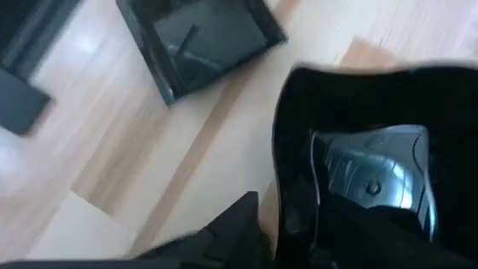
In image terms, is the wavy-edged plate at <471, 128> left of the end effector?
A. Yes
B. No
B

